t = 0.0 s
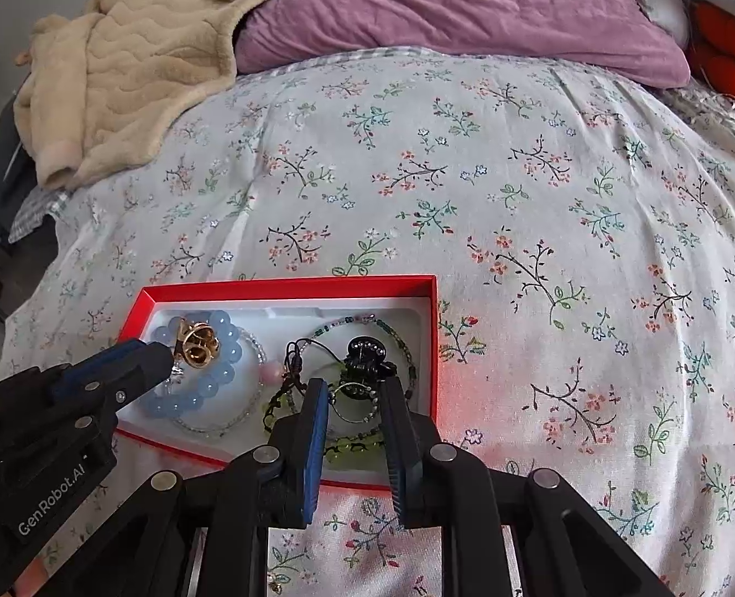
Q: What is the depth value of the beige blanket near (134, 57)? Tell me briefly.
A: About 17.7 in from the camera.
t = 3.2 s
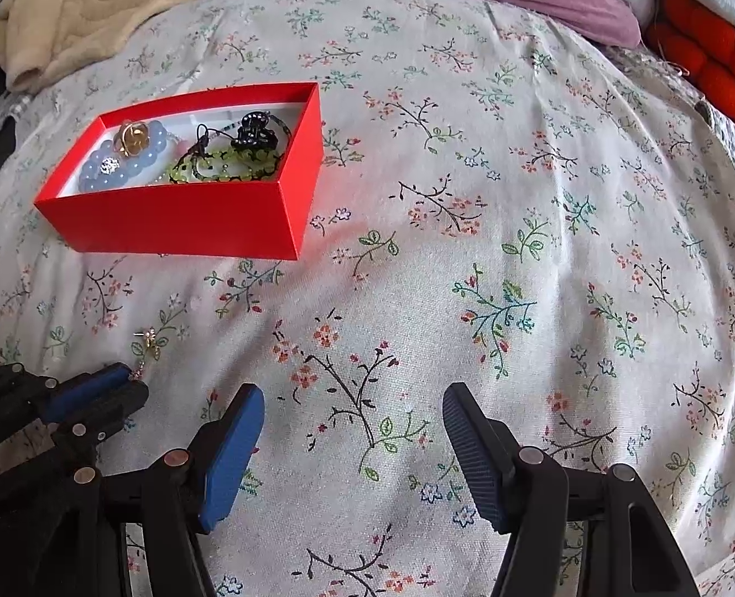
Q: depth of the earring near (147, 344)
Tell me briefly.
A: 6.1 in, roughly.
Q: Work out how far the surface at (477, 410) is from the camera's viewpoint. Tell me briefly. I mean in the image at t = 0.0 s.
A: 6.4 in, roughly.
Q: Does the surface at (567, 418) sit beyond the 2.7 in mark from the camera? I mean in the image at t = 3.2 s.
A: yes
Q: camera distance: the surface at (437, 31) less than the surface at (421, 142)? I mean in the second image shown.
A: no
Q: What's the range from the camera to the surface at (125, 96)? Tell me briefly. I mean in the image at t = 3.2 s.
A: Somewhere near 10.3 in.
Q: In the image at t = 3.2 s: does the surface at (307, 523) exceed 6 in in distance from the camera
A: no
